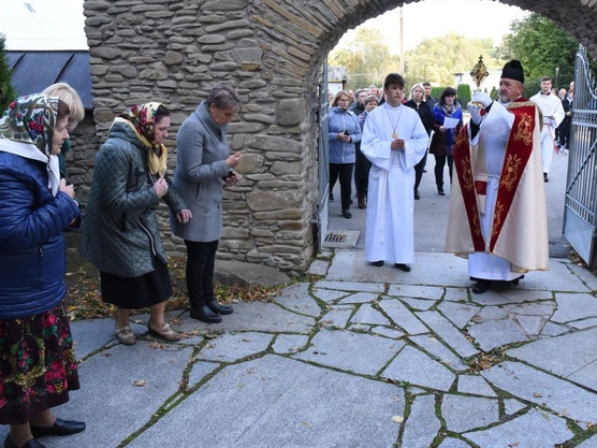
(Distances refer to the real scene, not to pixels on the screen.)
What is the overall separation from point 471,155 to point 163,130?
2.91m

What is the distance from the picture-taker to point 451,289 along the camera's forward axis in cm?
516

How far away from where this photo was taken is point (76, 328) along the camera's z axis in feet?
14.2

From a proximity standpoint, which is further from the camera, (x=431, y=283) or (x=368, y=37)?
(x=368, y=37)

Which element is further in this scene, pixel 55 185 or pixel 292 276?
pixel 292 276

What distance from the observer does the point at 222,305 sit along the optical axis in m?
4.69

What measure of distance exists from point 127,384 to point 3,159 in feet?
5.45

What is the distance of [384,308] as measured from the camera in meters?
4.71

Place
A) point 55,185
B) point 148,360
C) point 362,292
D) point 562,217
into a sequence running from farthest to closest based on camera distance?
point 562,217 > point 362,292 > point 148,360 > point 55,185

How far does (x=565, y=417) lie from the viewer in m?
3.07

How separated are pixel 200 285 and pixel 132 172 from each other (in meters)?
1.22

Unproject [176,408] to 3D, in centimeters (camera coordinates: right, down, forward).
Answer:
(-68, 103, 322)

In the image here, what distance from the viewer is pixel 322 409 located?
3.19m

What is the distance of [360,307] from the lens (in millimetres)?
4745

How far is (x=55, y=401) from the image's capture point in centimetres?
272

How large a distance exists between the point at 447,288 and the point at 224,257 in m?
2.18

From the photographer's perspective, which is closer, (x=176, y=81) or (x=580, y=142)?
(x=176, y=81)

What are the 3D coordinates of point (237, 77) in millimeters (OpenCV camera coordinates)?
(-566, -1369, 5245)

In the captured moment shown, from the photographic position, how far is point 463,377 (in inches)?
140

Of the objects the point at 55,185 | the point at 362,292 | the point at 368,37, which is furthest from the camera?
the point at 368,37

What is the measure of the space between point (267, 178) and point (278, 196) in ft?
0.64

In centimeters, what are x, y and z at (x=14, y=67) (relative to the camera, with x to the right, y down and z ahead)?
(-318, -176, 642)

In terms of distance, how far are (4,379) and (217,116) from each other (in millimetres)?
2136
